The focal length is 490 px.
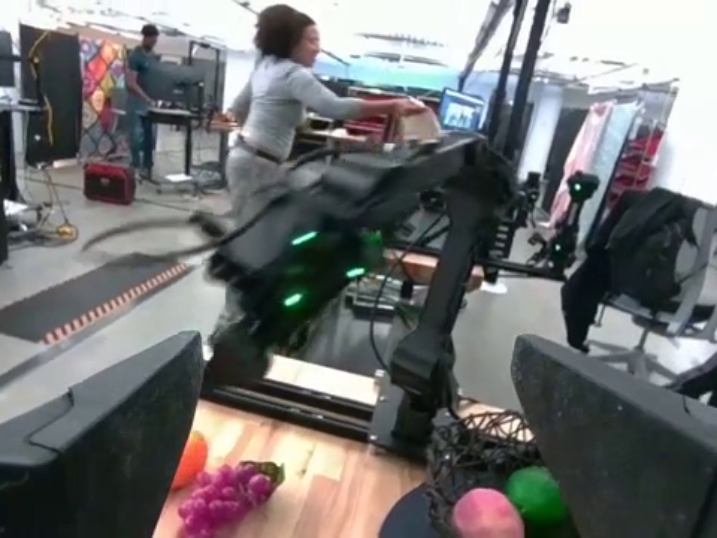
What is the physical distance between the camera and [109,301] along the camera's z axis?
290.5cm

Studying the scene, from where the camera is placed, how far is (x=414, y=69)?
4788mm

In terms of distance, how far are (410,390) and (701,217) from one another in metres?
2.335

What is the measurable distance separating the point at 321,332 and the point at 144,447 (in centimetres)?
264.8

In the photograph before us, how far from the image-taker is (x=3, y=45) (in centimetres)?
343.8

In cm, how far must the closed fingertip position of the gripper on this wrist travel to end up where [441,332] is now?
54.2

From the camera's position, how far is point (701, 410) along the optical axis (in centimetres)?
7.4

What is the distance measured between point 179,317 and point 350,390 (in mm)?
2305

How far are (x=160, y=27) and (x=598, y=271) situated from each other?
4.572 m

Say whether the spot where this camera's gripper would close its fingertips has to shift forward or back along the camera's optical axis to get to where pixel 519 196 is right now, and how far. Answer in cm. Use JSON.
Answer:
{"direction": "forward", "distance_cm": 39.9}

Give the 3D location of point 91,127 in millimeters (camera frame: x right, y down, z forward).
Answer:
(-2786, -1475, 4844)

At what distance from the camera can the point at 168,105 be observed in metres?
4.975

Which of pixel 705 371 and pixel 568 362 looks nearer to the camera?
pixel 568 362

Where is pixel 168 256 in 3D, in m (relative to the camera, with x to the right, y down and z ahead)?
(-1.541, -0.102, 3.804)

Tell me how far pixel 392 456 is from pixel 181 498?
0.291m

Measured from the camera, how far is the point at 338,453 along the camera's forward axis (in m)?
0.680

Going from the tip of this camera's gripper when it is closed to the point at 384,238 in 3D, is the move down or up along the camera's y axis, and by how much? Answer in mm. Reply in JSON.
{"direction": "up", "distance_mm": 45}

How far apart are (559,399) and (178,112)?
18.324ft

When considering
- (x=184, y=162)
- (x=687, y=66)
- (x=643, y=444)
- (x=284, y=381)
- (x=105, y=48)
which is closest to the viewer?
(x=643, y=444)

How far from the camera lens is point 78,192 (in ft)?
16.685

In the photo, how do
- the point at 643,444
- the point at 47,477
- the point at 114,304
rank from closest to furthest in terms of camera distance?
the point at 47,477, the point at 643,444, the point at 114,304

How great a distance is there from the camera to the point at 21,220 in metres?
3.636

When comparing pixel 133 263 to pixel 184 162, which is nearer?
pixel 133 263

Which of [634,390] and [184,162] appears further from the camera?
[184,162]

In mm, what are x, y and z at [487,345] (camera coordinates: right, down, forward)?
(762, 459, 2934)

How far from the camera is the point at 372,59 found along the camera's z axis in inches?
189.49

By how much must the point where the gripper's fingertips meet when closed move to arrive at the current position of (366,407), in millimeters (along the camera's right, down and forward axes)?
(10, 199, 657)
